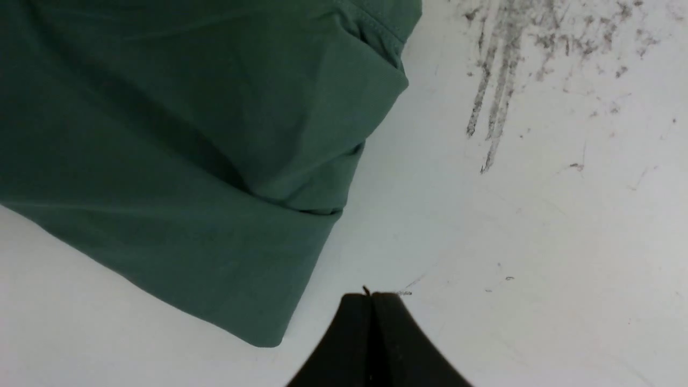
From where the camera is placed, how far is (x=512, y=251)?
0.275 m

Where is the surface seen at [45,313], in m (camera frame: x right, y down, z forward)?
(-0.201, 0.077, 0.327)

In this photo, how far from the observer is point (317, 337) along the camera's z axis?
30.3 cm

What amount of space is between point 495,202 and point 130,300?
23.7cm

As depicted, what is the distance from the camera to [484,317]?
0.938ft

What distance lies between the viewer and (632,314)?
0.274m

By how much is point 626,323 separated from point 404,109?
17.4 centimetres

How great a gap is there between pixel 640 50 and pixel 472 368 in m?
0.199

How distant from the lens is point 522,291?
0.279 m

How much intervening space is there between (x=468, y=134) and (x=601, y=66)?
75 mm

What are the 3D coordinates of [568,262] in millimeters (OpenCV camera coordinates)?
(124, 36, 272)

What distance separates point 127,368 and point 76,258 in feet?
0.262

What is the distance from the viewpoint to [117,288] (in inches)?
12.49

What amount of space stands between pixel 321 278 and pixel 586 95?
18.0 centimetres

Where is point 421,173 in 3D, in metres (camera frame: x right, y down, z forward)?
(0.043, -0.014, 0.276)

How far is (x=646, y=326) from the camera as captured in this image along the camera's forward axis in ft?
0.899

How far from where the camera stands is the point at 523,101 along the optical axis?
0.865 feet

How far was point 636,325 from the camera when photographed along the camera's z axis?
0.275 meters
